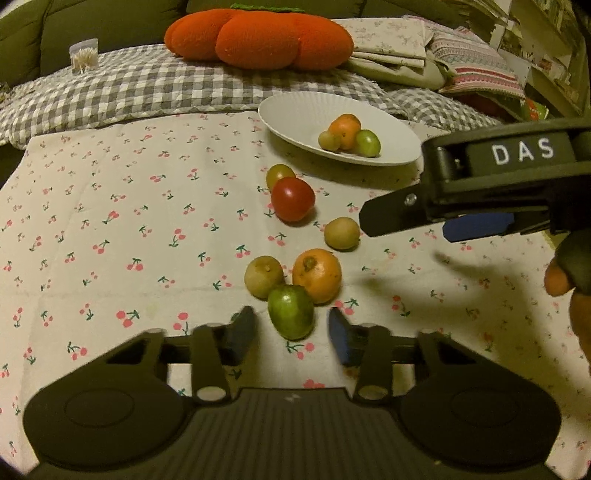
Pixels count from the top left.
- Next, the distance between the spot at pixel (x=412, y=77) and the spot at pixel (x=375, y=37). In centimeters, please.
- 14.8 centimeters
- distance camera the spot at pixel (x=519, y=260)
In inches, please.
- 9.8 inches
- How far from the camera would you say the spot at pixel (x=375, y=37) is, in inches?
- 20.5 inches
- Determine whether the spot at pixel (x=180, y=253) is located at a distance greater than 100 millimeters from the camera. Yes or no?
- yes
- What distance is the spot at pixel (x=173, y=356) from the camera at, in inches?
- 3.5 inches
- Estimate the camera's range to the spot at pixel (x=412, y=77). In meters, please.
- 0.512 meters
